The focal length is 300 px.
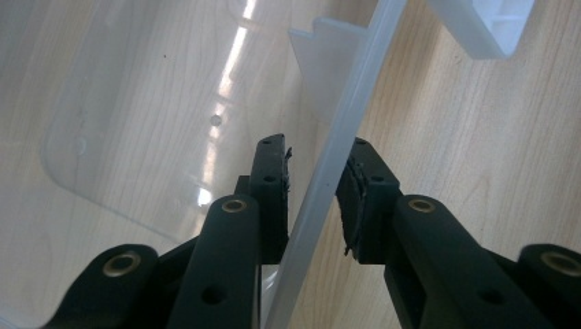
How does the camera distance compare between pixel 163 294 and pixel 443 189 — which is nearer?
pixel 163 294

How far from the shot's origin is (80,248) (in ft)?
0.584

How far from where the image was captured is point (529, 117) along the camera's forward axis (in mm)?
144

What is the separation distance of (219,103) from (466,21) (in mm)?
125

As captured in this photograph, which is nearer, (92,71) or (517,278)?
(517,278)

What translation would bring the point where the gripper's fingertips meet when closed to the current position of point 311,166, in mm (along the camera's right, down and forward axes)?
(1, -5, 47)

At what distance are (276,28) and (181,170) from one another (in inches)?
3.87

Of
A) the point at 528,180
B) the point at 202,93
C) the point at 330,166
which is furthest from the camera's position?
the point at 202,93

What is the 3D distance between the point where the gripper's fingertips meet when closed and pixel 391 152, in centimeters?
6.0

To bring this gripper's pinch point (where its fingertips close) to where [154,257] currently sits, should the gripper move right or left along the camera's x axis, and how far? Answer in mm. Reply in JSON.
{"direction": "left", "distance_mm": 39}

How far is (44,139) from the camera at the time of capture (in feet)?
0.616

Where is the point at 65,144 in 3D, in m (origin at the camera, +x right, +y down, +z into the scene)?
(-0.141, -0.012, 0.185)

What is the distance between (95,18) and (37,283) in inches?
6.67

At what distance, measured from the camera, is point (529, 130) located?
144 millimetres

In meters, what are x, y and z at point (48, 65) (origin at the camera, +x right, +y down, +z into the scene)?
(-0.157, -0.064, 0.192)

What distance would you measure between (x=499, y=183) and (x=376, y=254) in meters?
0.102

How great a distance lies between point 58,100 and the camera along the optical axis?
18.8 cm

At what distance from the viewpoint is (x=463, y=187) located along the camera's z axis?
147 mm

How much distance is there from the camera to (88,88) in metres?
0.186

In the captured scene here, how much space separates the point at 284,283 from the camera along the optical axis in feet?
0.270

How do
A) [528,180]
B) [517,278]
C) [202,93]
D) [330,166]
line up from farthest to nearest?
[202,93] → [528,180] → [330,166] → [517,278]

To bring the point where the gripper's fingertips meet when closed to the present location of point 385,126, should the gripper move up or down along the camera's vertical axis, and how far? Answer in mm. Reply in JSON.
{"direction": "up", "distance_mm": 26}

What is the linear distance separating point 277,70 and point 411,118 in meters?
0.077

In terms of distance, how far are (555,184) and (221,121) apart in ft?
0.564

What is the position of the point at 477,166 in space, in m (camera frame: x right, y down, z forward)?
(0.094, 0.001, 0.146)

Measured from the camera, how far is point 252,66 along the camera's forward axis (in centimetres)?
17.0

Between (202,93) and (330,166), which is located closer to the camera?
(330,166)
